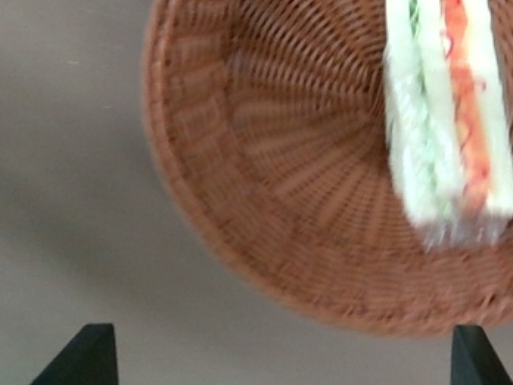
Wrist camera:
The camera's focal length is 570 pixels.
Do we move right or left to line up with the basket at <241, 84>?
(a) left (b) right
a
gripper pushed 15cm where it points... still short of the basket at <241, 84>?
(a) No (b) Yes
b
